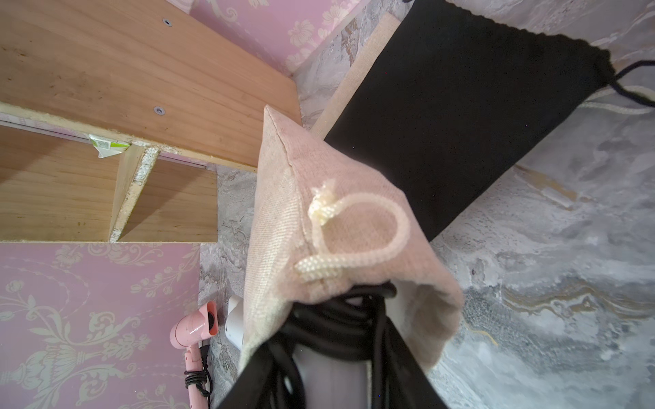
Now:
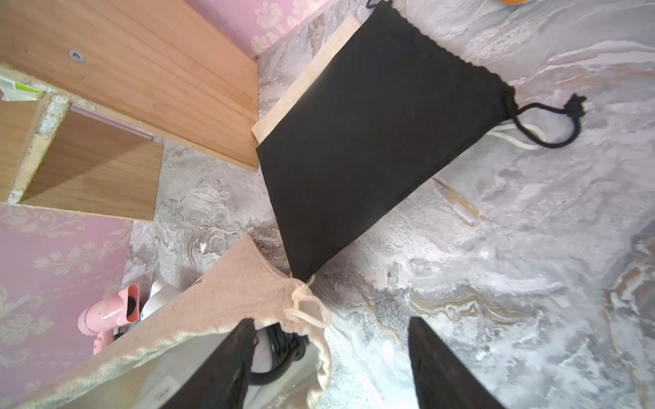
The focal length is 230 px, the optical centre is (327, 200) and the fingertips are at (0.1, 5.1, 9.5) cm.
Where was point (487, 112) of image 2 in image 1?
[576, 83]
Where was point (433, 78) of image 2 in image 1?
[498, 58]
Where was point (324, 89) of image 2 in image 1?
[372, 92]
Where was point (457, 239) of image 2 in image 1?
[553, 227]
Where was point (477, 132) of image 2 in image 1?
[566, 106]
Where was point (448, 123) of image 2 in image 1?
[526, 103]
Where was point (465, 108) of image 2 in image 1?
[545, 84]
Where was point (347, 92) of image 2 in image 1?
[397, 91]
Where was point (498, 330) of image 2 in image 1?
[627, 325]
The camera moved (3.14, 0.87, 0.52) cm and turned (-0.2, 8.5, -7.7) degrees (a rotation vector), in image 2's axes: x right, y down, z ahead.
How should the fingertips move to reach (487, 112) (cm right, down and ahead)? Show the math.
Same point in image 1: (576, 83)
Lens distortion: small
Without the rotation = (576, 83) rotated by (0.2, -8.5, 7.7) degrees = (523, 125)
Parallax in x = 523 - 487 = 36 px
Pixels from centre = 523 - 327 = 196 px
Depth = (focal length · move right - pixels from centre · move ahead) / parallax = (230 · 3.14 - 196 · 0.52) / 36 = (722.2 - 101.92) / 36 = 620.28 / 36 = 17.2 cm
Right of the camera ≈ 12.0 cm
Down from the camera ≈ -6.2 cm
From the fingertips = (right, down, depth) - fingertips = (12.0, -6.2, 17.2) - (0.1, 5.1, 9.5) = (11.9, -11.3, 7.7) cm
Between the fingers? no
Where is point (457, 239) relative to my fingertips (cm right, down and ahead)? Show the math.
Same point in image 1: (553, 227)
Lens distortion: small
Without the rotation = (553, 227) rotated by (0.2, -8.5, 7.7) degrees = (489, 247)
Parallax in x = 489 - 457 = 32 px
Pixels from centre = 489 - 327 = 162 px
Depth = (focal length · move right - pixels from centre · move ahead) / parallax = (230 · 3.14 - 162 · 0.52) / 32 = (722.2 - 84.24) / 32 = 637.96 / 32 = 19.9 cm
Right of the camera ≈ 11.2 cm
Down from the camera ≈ 3.1 cm
From the fingertips = (right, down, depth) - fingertips = (11.2, 3.1, 19.9) - (0.1, 5.1, 9.5) = (11.1, -2.0, 10.4) cm
Between the fingers? no
